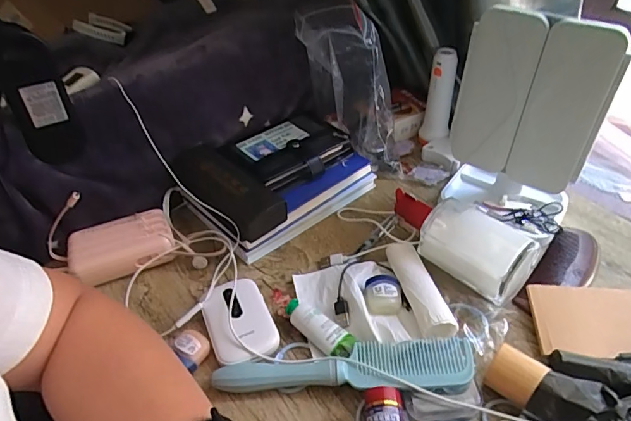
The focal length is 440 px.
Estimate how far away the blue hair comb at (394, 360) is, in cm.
37.7
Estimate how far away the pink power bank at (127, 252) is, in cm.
49.1
